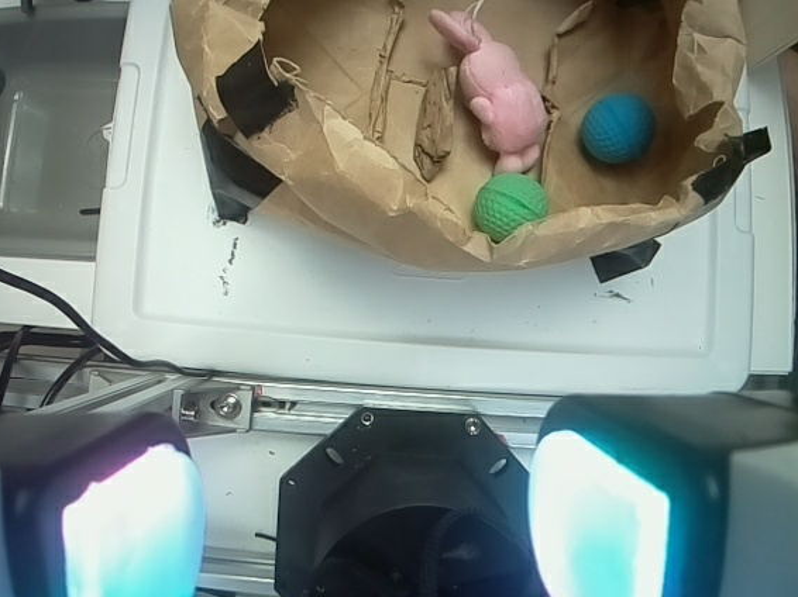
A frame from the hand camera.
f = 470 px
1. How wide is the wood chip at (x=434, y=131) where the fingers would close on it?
2.0 cm
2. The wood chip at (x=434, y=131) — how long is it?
6.5 cm
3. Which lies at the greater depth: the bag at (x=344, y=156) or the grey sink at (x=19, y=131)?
The grey sink
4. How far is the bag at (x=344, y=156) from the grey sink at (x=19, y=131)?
34.2 cm
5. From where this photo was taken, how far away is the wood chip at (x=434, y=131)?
26.8 cm
